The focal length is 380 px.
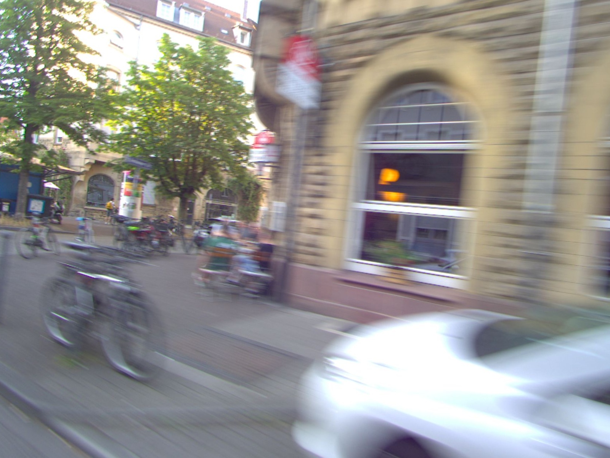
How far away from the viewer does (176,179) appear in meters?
23.1

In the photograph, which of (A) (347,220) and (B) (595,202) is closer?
(B) (595,202)

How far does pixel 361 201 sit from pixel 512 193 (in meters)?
2.50

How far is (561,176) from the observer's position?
4.44m

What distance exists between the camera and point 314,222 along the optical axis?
6274 millimetres

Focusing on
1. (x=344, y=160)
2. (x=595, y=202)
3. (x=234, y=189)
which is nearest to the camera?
(x=595, y=202)

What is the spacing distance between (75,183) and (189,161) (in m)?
11.1

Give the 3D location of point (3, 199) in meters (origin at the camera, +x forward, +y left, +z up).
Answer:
(18.03, 14.04, 1.30)

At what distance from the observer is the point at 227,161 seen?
21.8 metres

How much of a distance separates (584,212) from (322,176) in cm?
360

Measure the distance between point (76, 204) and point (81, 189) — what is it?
1.15 m

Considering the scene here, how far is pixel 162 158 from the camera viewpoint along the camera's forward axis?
21326 millimetres

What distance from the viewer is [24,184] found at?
646 inches

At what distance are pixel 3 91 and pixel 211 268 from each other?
14.4 m

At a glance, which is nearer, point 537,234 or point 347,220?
point 537,234

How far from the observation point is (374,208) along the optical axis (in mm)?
6102

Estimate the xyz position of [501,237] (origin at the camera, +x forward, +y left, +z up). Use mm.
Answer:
(4774, -2537, -113)

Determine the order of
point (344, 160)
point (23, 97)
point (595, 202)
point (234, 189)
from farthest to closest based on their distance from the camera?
1. point (234, 189)
2. point (23, 97)
3. point (344, 160)
4. point (595, 202)

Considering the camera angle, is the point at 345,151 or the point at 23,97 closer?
the point at 345,151

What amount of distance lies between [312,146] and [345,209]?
1.17 m

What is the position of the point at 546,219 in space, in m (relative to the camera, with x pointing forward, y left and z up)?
(4.52, -2.96, 0.11)

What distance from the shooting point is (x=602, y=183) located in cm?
436

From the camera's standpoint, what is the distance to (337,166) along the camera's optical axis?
6.08m
